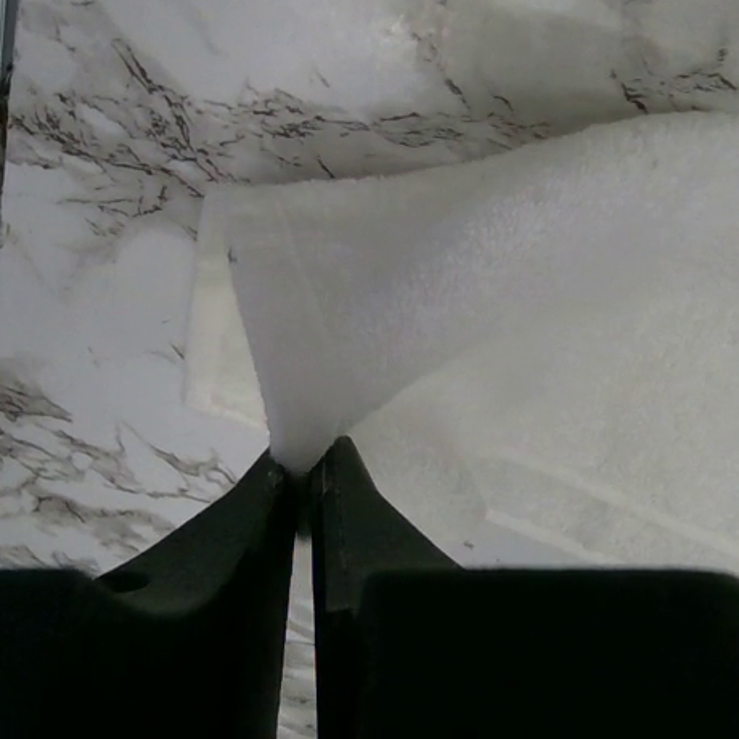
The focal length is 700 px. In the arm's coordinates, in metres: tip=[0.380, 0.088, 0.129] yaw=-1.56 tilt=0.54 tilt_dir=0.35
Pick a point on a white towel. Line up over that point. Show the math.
White towel: pixel (649, 328)
Going straight down, the gripper lands at: (380, 302)
Offset right in the picture ≈ 0.093 m
Offset up in the picture ≈ -0.002 m
Picture right, in the arm's axes = (cos(yaw), sin(yaw)) = (cos(-1.56), sin(-1.56)) = (0.011, -1.000)
Picture up, in the arm's axes = (-sin(yaw), cos(yaw)) = (1.000, 0.011)
Move = offset right × picture right + offset up × picture up = 0.093 × (0.011, -1.000) + (-0.002) × (1.000, 0.011) = (-0.001, -0.093) m
Target = tip + move = (0.380, 0.088) + (-0.001, -0.093) = (0.379, -0.005) m
Length of the move = √((-0.001)² + (-0.093)²) = 0.093 m
Lined up before the move (within 0.02 m)? 0.093 ≥ 0.02, so no
